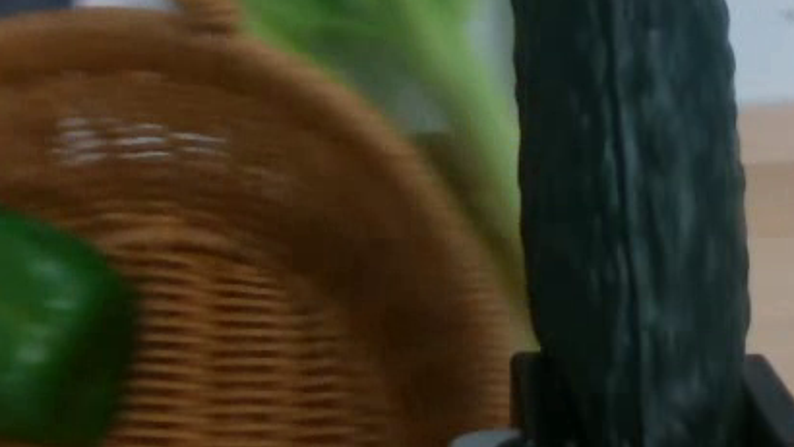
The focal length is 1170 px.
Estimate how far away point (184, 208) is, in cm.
38.4
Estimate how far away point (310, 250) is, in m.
0.367
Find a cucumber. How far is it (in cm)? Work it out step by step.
Location: (626, 66)
Edges: (520, 176), (739, 162)
Size in pixels = √((739 − 520)² + (176 − 162)²) = 219 px
Physical size ≈ 2.9 cm
Depth = focal length × physical size ÷ size in pixels = 1170 × 2.9 ÷ 219 = 15.5 cm
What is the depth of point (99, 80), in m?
0.367
